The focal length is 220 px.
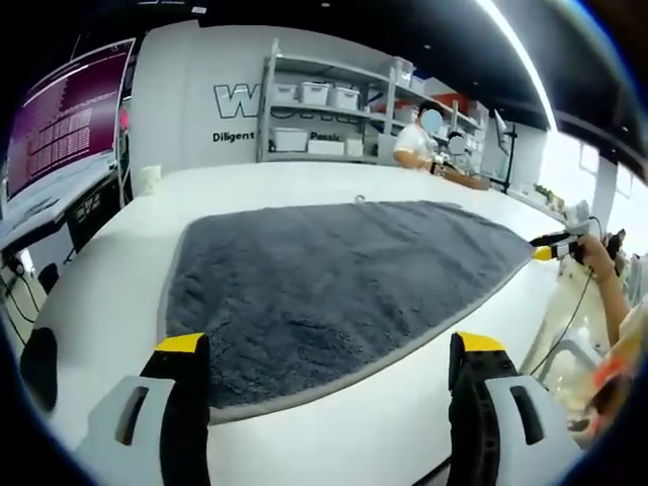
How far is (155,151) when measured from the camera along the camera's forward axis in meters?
1.711

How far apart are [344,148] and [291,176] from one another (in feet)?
7.174

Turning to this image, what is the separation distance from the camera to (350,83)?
2474 millimetres

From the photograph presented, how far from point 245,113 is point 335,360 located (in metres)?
2.825

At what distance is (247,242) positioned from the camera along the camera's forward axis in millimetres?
265

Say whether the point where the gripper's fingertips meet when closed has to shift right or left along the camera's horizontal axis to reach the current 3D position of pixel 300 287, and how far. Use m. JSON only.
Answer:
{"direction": "left", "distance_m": 0.024}

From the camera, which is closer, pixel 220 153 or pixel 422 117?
pixel 422 117

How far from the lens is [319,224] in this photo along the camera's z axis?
0.337 m

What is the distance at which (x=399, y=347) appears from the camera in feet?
0.483

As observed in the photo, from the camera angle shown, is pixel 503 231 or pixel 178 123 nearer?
pixel 503 231

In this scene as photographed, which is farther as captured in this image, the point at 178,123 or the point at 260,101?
the point at 260,101

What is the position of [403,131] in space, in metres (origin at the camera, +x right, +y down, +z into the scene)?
(0.614, -0.916, 1.511)

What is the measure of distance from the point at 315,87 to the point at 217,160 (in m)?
1.450

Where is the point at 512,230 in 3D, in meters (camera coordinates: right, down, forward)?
(0.561, -0.039, 0.474)

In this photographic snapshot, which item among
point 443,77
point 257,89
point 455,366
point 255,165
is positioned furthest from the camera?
point 443,77

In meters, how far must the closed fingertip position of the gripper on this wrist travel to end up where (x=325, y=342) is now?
0.031

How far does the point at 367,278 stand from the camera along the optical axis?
224 millimetres

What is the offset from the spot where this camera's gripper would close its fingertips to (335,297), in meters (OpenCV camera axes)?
(0.009, -0.001, 0.070)

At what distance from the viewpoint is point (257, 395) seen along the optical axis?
10.0 cm

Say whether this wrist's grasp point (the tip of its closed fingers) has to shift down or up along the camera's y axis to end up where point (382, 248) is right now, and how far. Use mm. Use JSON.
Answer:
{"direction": "up", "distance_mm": 43}

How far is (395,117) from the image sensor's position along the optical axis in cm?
270.1

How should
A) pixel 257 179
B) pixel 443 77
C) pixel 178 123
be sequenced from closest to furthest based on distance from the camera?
pixel 257 179
pixel 178 123
pixel 443 77

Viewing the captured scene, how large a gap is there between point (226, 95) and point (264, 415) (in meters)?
2.885

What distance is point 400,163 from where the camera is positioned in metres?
1.510

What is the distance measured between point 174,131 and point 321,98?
5.705 feet

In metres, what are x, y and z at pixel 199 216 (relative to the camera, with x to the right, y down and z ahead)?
(-0.242, -0.051, 0.351)
